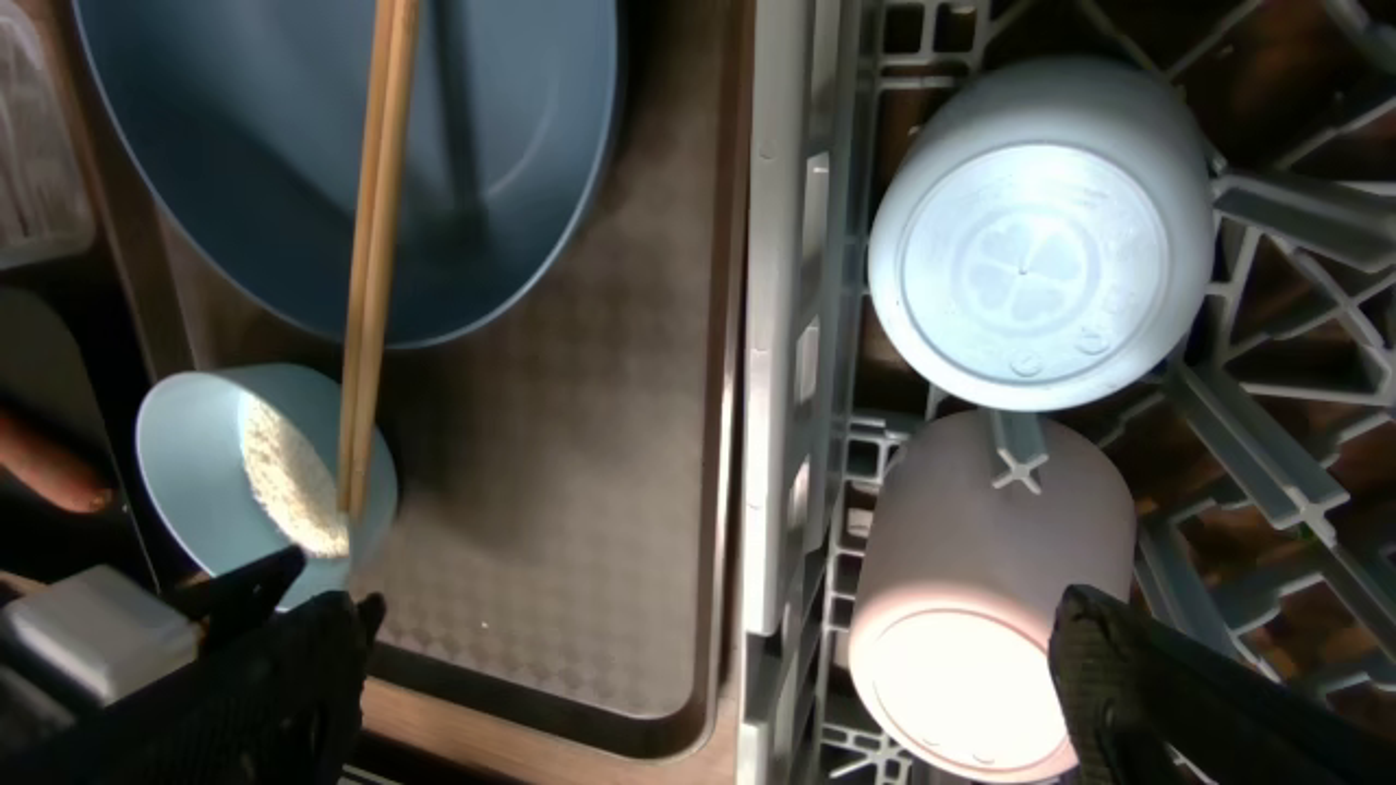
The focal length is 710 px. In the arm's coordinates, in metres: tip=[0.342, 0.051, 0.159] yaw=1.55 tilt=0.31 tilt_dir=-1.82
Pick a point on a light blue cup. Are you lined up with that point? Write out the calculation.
Light blue cup: pixel (221, 524)
Where the gripper would land: (789, 434)
Gap right in the image ≈ -0.291 m
Gap up in the image ≈ -0.122 m
Image right, in the arm's axes = (cos(yaw), sin(yaw)) = (cos(1.55), sin(1.55)) = (0.021, 1.000)
Image up, in the arm's axes = (-sin(yaw), cos(yaw)) = (-1.000, 0.021)
Move = gap right * image right + gap up * image up = -0.291 * (0.021, 1.000) + (-0.122) * (-1.000, 0.021) = (0.116, -0.294) m
Goal = tip + move = (0.342, 0.051) + (0.116, -0.294) = (0.458, -0.243) m
Distance to move = sqrt(0.116^2 + (-0.294)^2) = 0.316 m
Lined up (within 0.02 m)? 0.316 >= 0.02, so no
